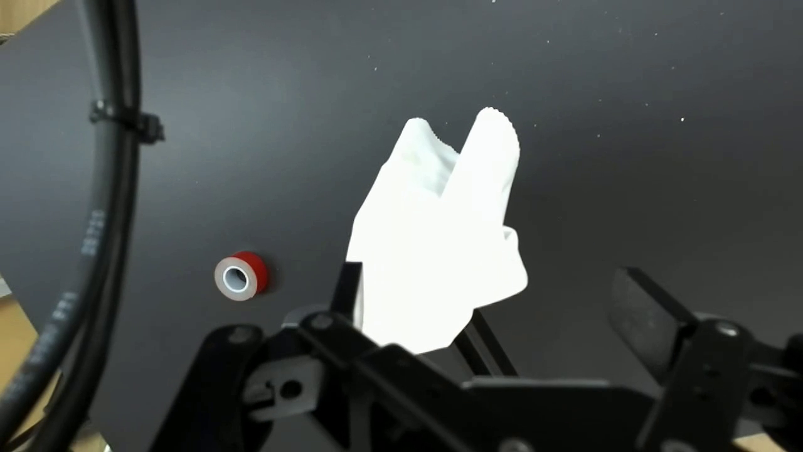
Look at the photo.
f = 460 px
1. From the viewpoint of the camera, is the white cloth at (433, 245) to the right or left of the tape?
right
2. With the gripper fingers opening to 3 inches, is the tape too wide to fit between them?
nope
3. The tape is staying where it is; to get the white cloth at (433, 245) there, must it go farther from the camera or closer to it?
farther
